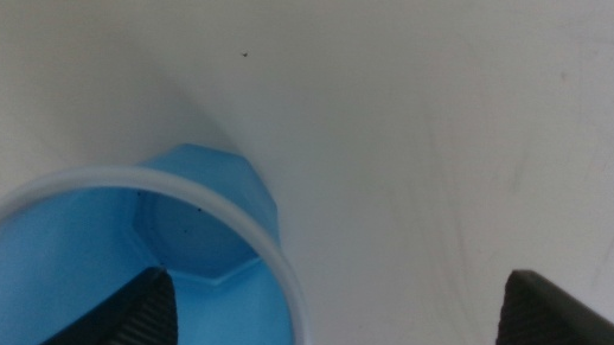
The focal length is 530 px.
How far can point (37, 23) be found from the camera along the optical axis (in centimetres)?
15.6

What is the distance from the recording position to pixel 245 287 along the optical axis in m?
0.17

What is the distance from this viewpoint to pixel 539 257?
17.4 cm

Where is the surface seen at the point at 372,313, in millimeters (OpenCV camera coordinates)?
(22, 47, 178)

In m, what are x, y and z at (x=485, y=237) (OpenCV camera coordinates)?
(0.057, 0.021, 0.172)

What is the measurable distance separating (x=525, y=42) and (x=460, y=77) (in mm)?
21

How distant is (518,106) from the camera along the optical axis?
163mm

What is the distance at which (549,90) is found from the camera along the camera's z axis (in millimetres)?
162

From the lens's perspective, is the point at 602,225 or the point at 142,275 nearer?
the point at 142,275

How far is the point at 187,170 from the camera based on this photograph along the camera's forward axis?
160mm

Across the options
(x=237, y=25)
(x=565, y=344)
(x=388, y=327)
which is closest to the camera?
(x=565, y=344)

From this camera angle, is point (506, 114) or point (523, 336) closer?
point (523, 336)

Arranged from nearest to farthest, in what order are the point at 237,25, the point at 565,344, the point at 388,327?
1. the point at 565,344
2. the point at 237,25
3. the point at 388,327

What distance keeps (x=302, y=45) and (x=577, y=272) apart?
11.4 cm

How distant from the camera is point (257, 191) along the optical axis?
165mm

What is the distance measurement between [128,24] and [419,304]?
126mm

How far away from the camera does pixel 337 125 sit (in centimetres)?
16.4

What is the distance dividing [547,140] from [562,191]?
1.7 centimetres

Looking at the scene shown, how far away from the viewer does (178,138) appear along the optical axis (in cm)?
16.3

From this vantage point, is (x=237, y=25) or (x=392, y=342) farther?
(x=392, y=342)

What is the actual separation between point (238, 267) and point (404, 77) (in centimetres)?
7.9

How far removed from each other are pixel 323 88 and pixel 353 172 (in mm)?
28

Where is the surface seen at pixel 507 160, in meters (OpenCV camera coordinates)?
(0.062, -0.004, 0.167)
